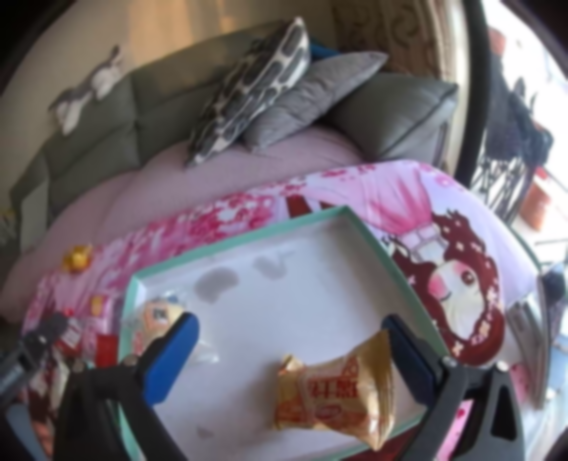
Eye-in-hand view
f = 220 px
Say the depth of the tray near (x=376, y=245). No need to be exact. 0.21 m.
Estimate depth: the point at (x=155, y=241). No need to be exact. 0.31 m.
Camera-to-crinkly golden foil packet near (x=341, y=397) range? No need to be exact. 0.09 m.
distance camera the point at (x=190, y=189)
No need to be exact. 0.40 m.
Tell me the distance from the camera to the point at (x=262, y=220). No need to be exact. 0.30 m.
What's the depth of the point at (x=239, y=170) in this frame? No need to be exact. 0.41 m.
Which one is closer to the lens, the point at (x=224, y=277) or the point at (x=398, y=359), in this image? The point at (x=398, y=359).
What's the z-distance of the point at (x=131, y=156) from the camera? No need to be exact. 0.74 m.
